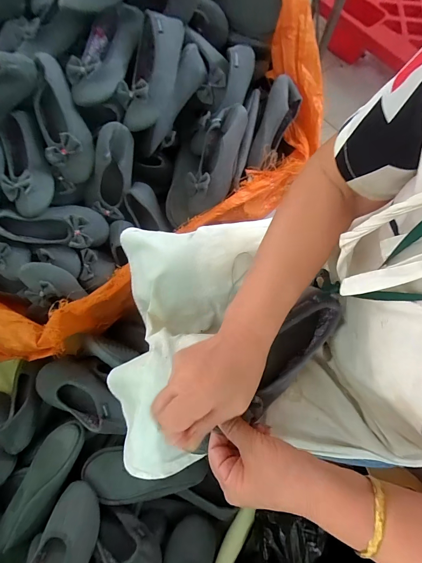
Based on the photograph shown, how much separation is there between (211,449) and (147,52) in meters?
0.751

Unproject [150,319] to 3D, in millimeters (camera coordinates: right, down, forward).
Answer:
(-95, 59, 477)

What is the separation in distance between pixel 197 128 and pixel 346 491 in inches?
28.84

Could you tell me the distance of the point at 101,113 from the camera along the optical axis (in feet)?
2.139

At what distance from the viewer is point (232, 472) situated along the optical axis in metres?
0.285

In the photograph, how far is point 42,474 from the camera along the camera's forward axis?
596 mm

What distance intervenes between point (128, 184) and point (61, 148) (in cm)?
15.0

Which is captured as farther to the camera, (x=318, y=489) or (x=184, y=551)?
(x=184, y=551)

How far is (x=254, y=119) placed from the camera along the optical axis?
0.679m

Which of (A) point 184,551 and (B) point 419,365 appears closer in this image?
(B) point 419,365

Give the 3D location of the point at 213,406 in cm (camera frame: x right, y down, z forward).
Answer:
(0.3, 10.7, 26.2)

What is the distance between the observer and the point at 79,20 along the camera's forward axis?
652 mm

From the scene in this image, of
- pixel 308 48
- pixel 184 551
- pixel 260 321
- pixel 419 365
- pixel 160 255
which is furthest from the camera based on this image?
pixel 308 48

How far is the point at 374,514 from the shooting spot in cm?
24.7

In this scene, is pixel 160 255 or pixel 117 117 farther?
pixel 117 117

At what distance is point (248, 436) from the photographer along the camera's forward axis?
0.952 ft

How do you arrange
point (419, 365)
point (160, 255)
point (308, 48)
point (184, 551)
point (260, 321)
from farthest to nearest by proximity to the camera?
point (308, 48)
point (184, 551)
point (160, 255)
point (260, 321)
point (419, 365)

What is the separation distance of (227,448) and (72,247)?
1.859 ft

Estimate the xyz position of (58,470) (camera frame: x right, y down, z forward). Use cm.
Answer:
(-29.3, 36.3, 58.6)

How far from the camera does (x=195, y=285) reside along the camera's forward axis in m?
0.431

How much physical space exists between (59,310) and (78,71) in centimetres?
48.9

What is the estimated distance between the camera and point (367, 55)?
1.131m

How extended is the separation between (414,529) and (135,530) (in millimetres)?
504
